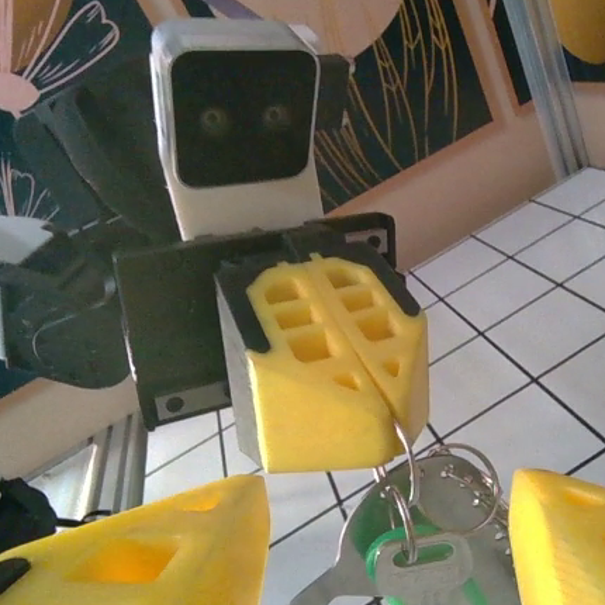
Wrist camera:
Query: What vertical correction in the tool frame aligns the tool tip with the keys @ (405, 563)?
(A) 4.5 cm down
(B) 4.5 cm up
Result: (A)
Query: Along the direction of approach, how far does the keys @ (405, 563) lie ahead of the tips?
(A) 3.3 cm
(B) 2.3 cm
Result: (B)
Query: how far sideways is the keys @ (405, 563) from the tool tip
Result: 0.5 cm right
